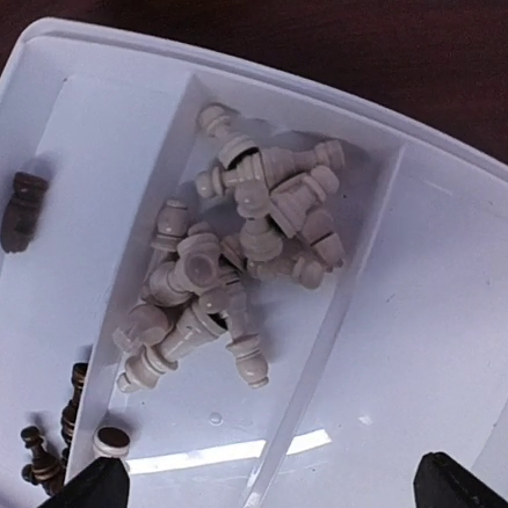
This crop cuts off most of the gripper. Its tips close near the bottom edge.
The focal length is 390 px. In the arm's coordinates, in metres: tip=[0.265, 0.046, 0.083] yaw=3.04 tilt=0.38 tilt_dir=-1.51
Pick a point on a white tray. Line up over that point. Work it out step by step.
White tray: at (449, 341)
Spot straight below the gripper: (282, 391)
Gap right in the image ≈ 0.074 m
Gap up in the image ≈ 0.019 m
Image right, in the arm's axes = (cos(yaw), sin(yaw)) = (cos(3.04), sin(3.04)) = (-0.995, 0.101)
Image up, in the arm's axes = (-sin(yaw), cos(yaw)) = (-0.101, -0.995)
Move = gap right × image right + gap up × image up = 0.074 × (-0.995, 0.101) + 0.019 × (-0.101, -0.995) = (-0.076, -0.011) m
New position = tip + move = (0.265, 0.046) + (-0.076, -0.011) = (0.189, 0.035) m
Length of the move = √((-0.076)² + (-0.011)²) = 0.077 m
Lined up to begin with (within 0.02 m)? 0.077 ≥ 0.02, so no
